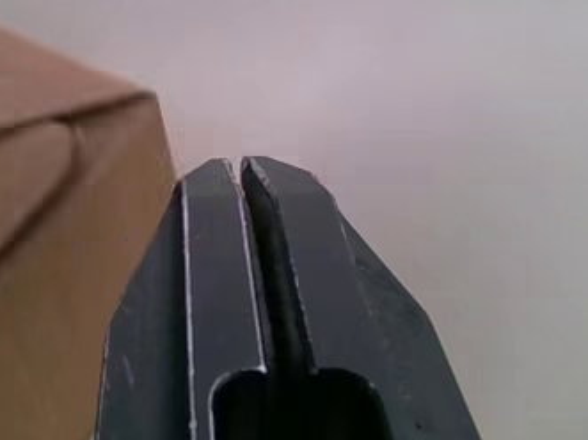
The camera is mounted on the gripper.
- For the log: distance between the spot at pixel column 47, row 57 and the spot at pixel column 322, row 201? Report lengths in cm.
- 7.7 cm.
- does the camera sit more than 3.5 cm from the spot at pixel column 322, row 201
Yes or no?
- Yes.
- Does the camera see the spot at pixel column 75, row 181 at a greater distance than the spot at pixel column 265, row 236? Yes or no?
- Yes.
- How far back from the lens is the spot at pixel column 13, row 297? Report lengths in cm.
- 10.8 cm.
- What depth does the camera see the spot at pixel column 47, row 57 at? Report lengths in cm.
- 12.9 cm.
- From this vantage point, how far off is the spot at pixel column 318, row 272? Report lengths in cm.
- 7.0 cm.
- How far is the spot at pixel column 132, row 194 from me, looking through this camera? Report lengths in cm.
- 12.6 cm.
